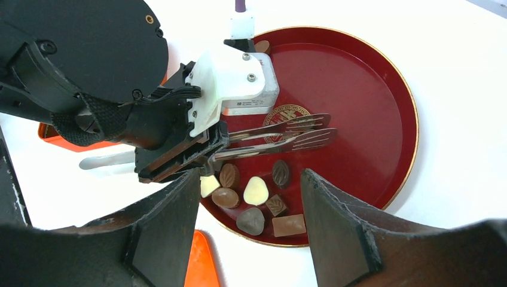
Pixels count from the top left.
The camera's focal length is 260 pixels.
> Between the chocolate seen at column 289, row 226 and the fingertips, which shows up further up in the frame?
The fingertips are further up in the frame.
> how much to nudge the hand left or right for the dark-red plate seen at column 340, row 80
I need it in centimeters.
Estimate: 12.3 centimeters to the right.
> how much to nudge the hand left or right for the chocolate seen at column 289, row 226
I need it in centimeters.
Estimate: 4.4 centimeters to the right.
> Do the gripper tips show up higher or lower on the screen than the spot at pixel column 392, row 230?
In the image, the gripper tips appear higher than the spot at pixel column 392, row 230.
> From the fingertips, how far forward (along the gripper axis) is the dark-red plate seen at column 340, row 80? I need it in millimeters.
Estimated 211 millimeters.
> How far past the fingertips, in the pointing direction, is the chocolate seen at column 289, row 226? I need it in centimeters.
Roughly 3.1 centimeters.
